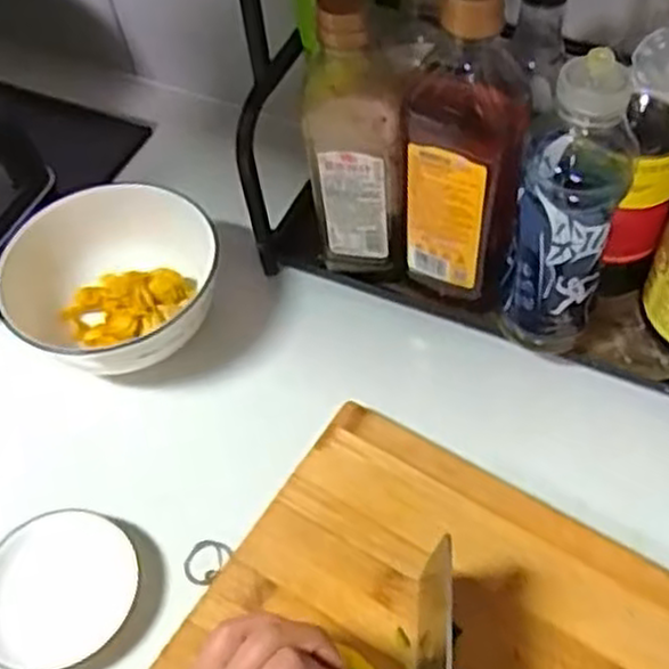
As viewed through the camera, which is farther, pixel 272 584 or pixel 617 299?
pixel 617 299

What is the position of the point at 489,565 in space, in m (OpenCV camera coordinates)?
(0.097, 0.145, 0.528)

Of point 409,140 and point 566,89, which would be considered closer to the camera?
point 566,89

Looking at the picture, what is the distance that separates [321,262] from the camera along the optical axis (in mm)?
660

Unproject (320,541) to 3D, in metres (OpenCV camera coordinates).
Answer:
(-0.008, 0.131, 0.544)

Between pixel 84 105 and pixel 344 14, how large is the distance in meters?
0.423

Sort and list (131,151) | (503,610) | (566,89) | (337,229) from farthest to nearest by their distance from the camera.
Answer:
(131,151) → (337,229) → (503,610) → (566,89)

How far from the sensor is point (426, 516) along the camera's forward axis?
550 mm

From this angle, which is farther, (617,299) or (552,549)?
(617,299)

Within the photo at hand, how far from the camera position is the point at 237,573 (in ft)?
1.765

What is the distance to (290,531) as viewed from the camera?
548 mm

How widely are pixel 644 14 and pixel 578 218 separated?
0.131m

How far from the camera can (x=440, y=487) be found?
0.562 metres

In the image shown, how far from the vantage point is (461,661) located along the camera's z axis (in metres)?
0.499

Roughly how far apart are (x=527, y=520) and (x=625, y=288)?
0.669ft

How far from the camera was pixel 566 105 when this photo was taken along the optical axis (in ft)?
1.477

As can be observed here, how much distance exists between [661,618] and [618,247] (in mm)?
249

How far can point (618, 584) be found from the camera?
1.690ft

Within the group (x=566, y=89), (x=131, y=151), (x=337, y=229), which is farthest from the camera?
(x=131, y=151)

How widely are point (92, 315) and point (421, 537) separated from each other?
11.81 inches

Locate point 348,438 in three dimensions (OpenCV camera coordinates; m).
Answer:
(0.010, 0.070, 0.579)

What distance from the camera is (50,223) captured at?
0.638 meters

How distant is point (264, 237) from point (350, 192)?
0.108 meters
